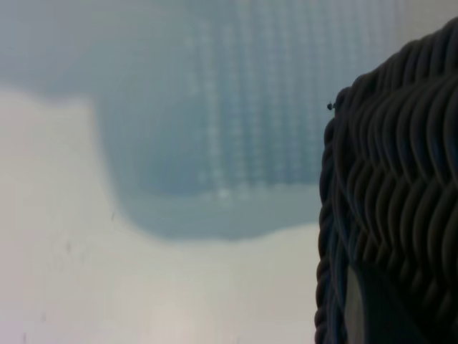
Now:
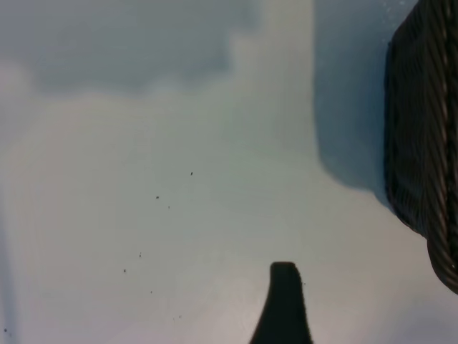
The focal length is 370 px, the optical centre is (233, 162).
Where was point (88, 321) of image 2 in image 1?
out of view
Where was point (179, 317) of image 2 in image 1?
out of view
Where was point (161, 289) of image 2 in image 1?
out of view
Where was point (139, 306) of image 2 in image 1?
out of view
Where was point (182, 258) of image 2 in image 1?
[99, 318]
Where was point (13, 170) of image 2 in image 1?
out of view
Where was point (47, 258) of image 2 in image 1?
out of view
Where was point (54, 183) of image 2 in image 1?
out of view
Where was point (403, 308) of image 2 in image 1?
out of view
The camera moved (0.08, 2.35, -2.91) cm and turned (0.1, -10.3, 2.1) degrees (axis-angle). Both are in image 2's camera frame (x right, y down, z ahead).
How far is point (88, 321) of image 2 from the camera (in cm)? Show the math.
In image 1: out of view, so can't triangulate
Depth by eye ≈ 22.5 cm
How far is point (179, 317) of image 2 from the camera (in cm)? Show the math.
In image 1: out of view, so can't triangulate
Depth by eye ≈ 23.5 cm
